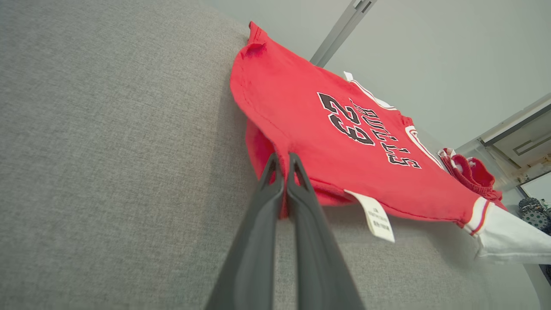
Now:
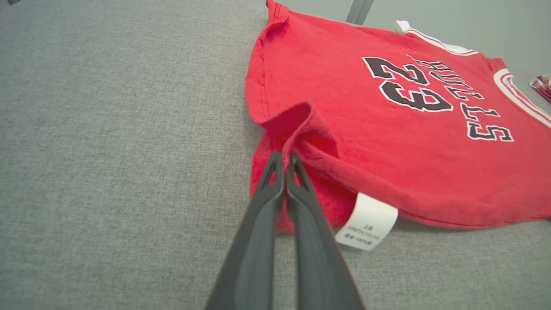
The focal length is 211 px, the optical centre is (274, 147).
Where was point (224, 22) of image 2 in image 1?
[203, 35]
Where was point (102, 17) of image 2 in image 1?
out of view
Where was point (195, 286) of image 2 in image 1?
out of view
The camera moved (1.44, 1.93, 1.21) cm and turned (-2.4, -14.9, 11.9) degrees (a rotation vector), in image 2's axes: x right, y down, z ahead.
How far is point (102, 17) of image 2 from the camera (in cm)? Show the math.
Match in image 1: out of view, so can't triangulate
Depth ≈ 22.5 cm
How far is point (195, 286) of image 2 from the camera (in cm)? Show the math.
Match in image 1: out of view, so can't triangulate
Depth ≈ 10.6 cm
